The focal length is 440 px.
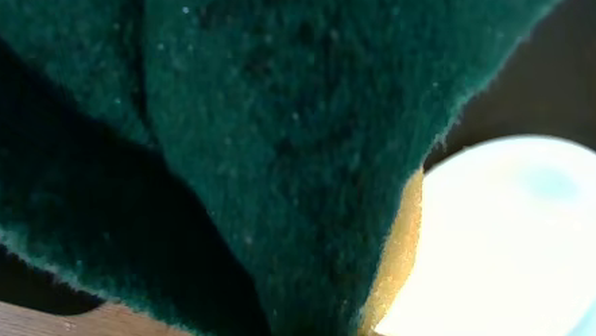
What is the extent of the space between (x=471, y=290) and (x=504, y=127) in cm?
10.5

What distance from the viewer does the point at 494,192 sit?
0.851 feet

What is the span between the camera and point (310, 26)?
0.07m

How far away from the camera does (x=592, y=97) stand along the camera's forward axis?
10.04 inches

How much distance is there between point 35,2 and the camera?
7.4 centimetres

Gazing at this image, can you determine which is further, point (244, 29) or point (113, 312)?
point (113, 312)

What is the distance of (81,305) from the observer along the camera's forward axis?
246 mm

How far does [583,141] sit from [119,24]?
0.28 m

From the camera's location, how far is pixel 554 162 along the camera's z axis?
257mm

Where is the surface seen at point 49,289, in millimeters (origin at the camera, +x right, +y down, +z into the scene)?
(-135, 66, 241)

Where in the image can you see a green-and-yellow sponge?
[289,131]

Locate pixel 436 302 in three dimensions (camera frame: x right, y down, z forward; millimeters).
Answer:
(88, 85, 272)

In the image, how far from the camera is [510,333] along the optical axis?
0.28m

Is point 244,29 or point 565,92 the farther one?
point 565,92

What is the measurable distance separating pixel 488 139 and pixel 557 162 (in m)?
0.05

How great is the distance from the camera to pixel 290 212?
0.07 m

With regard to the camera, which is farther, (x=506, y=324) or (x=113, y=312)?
(x=506, y=324)

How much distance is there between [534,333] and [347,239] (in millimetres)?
282
